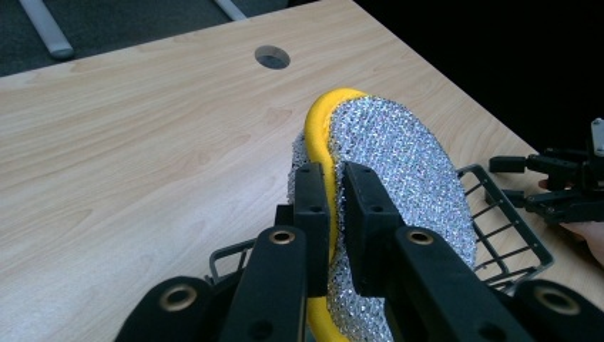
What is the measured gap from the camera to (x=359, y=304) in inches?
3.78

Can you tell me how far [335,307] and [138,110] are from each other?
0.308 metres

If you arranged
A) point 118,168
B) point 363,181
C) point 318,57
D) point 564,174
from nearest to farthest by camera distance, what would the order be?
point 363,181
point 118,168
point 564,174
point 318,57

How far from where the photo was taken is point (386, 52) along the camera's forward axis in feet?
1.672

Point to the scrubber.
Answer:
(388, 177)

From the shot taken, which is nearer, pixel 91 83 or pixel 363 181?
pixel 363 181

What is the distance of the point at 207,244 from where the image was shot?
10.56 inches

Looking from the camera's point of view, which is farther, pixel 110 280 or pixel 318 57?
pixel 318 57

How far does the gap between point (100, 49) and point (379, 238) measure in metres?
1.466

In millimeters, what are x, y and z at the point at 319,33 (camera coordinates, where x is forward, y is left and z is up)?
(486, -28, 217)

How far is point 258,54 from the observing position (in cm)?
42.6

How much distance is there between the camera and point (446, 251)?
6.5 cm

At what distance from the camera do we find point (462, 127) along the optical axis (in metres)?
0.455

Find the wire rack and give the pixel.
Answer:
(510, 235)

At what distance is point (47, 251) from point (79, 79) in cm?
18.6

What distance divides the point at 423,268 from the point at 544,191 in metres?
0.475

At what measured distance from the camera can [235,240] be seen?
27.7 cm

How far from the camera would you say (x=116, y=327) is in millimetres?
220

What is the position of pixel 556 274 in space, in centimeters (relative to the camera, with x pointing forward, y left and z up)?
(35.7, -29.6, -12.0)
